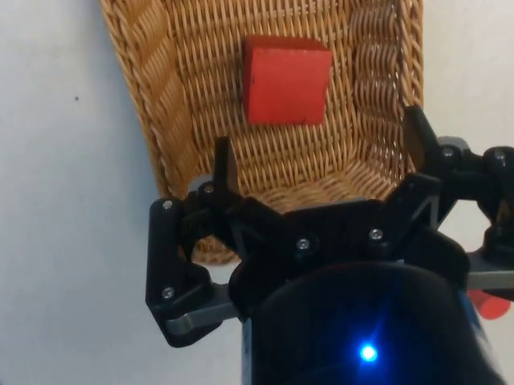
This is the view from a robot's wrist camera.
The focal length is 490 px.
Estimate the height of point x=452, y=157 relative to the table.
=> ~21.6 cm
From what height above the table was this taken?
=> ~37.1 cm
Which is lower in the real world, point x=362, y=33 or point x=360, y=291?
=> point x=362, y=33
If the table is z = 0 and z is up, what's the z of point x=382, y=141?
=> ~3.0 cm
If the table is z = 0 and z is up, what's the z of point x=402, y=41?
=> ~5.4 cm
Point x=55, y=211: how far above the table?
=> ~0.0 cm
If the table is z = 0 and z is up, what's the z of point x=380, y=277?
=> ~28.1 cm
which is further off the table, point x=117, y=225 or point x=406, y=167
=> point x=406, y=167
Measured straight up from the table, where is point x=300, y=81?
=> ~5.5 cm
